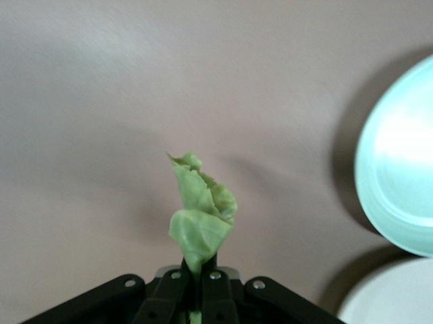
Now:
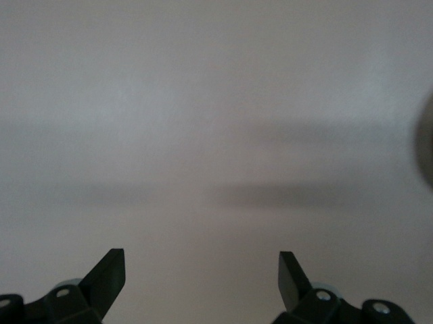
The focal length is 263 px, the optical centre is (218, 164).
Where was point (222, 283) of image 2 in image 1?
[41, 242]
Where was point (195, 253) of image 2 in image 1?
[10, 192]
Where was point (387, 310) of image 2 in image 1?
on the gripper
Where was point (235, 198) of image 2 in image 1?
[76, 132]
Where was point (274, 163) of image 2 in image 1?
[140, 100]
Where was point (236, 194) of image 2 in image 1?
[79, 127]
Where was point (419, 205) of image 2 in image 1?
[318, 216]
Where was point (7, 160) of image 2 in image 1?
out of view
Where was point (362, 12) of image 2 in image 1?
out of view
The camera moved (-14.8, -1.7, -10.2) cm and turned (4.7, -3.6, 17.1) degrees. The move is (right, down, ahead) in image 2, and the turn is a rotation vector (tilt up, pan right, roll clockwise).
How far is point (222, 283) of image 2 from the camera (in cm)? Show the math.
Match in image 1: (41, 242)
Lens distortion: small
Without the rotation = (41, 242) rotated by (-4.7, 3.6, -17.1) degrees = (91, 309)
Shift in x = 91 - 222 = -131 px
Pixels from centre = 91 - 218 = -127 px
Depth = (focal length * move right - pixels from centre * move ahead) / shift = (263 * (-14.8) - (-127) * (-10.2)) / (-131) = (-3892.4 - 1295.4) / (-131) = -5187.8 / (-131) = 39.6 cm
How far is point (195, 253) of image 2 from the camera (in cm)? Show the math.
Match in image 1: (10, 192)
Lens distortion: small
Without the rotation = (10, 192) rotated by (-4.7, 3.6, -17.1) degrees = (51, 268)
Shift in x = 51 - 195 = -144 px
Pixels from centre = 51 - 218 = -167 px
Depth = (focal length * move right - pixels from centre * move ahead) / shift = (263 * (-14.8) - (-167) * (-10.2)) / (-144) = (-3892.4 - 1703.4) / (-144) = -5595.8 / (-144) = 38.9 cm
